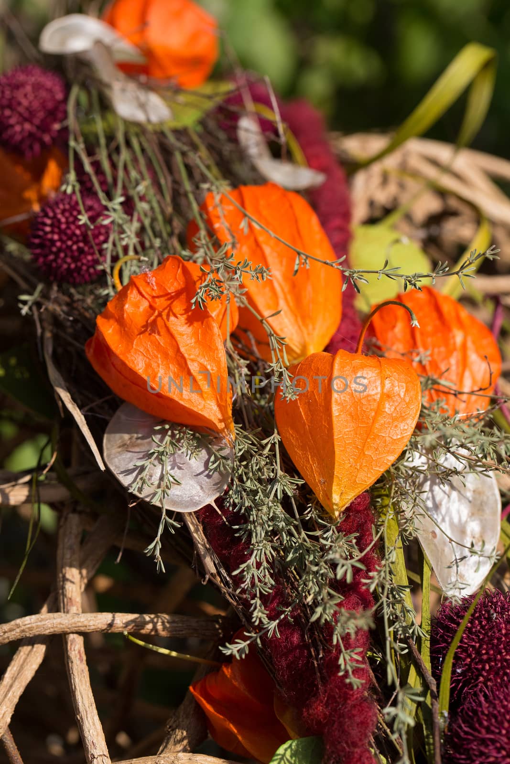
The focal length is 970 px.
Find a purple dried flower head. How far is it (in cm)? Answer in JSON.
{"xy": [69, 239], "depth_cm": 31.1}
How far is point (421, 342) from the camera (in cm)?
30.8
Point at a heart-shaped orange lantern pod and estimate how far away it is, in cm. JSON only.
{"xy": [164, 350], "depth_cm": 26.9}
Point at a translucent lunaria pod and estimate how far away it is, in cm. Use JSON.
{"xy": [456, 522], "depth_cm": 28.3}
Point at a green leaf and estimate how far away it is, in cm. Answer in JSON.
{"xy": [449, 93], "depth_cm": 39.1}
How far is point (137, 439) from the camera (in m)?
0.278
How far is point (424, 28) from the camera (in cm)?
52.9
